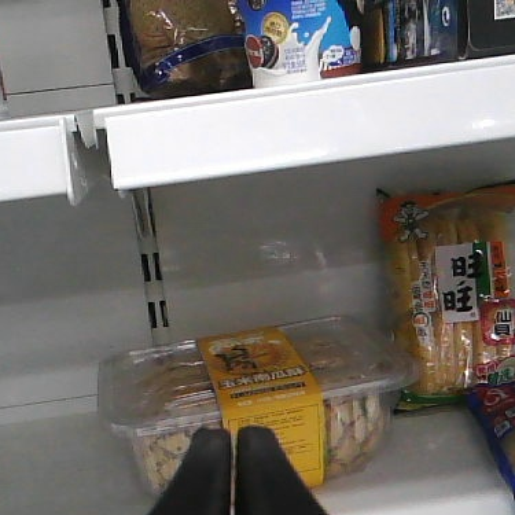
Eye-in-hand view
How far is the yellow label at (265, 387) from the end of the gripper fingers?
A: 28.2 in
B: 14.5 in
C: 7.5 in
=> B
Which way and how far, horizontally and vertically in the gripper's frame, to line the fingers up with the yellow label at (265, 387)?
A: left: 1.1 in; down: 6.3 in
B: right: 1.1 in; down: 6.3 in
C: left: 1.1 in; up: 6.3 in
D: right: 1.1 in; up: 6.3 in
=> B
